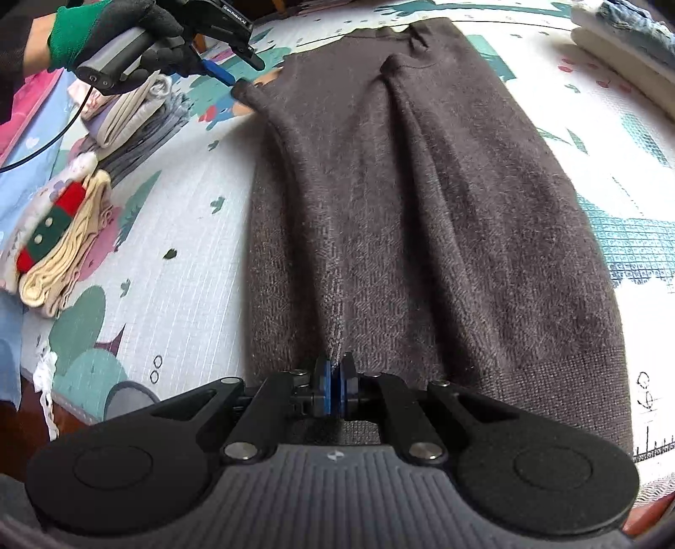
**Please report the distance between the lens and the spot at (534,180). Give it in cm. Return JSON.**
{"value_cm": 19.1}

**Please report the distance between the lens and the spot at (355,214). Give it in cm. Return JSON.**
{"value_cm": 24.7}

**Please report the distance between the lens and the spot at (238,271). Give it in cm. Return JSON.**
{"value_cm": 27.2}

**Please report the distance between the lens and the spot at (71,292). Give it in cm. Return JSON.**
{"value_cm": 37.9}

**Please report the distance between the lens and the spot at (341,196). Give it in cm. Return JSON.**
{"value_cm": 26.2}

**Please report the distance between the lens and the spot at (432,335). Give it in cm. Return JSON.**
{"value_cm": 18.2}

